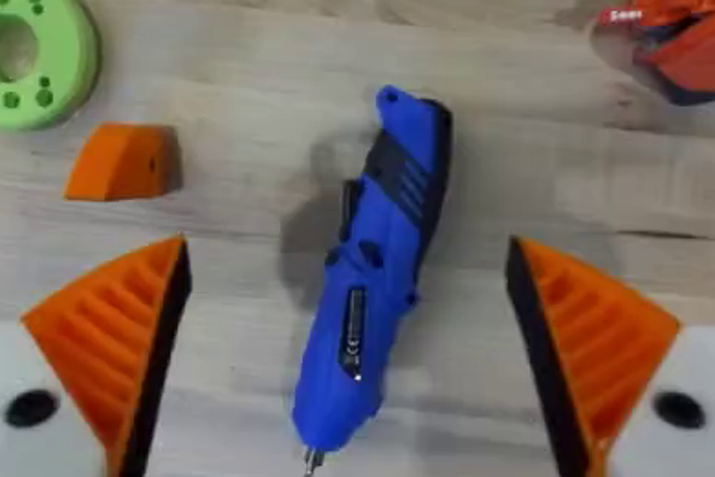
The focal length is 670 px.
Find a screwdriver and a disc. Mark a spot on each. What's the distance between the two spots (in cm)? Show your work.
Screwdriver: pixel (367, 285), depth ≈ 35.6 cm
Disc: pixel (15, 50), depth ≈ 38.9 cm
Offset across the image ≈ 24.3 cm
Depth offset = 38.9 - 35.6 = 3.3 cm
Straight-line distance = sqrt(offset across the image^2 + depth offset^2) = sqrt(24.3^2 + 3.3^2) = 24.5 cm
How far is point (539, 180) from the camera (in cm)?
39.0
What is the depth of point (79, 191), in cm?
30.9
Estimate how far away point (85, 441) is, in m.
0.11
